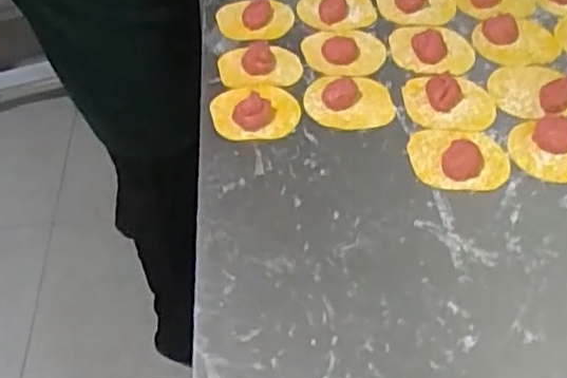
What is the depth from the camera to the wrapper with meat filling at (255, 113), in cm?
69.3
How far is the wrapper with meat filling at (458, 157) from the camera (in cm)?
64.0
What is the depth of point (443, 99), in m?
0.683
